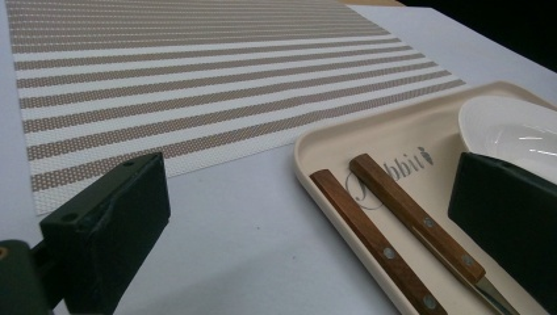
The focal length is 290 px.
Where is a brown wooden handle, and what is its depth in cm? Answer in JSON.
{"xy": [414, 218], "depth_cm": 17.2}
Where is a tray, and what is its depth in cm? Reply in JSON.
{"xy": [409, 135], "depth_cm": 25.1}
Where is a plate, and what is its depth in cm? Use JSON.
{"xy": [507, 126], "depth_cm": 26.0}
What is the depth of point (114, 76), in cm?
21.8
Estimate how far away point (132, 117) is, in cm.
19.2
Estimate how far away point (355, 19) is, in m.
0.46
